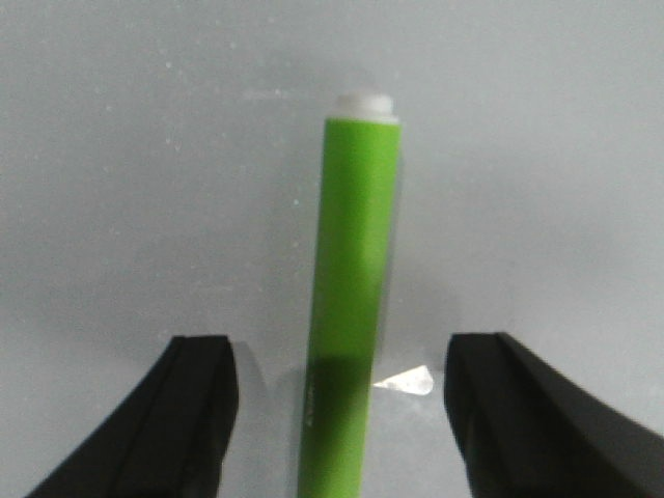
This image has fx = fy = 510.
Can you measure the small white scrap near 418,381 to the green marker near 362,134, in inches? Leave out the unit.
2.4

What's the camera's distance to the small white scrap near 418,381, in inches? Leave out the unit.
4.9

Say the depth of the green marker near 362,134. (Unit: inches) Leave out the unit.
4.1

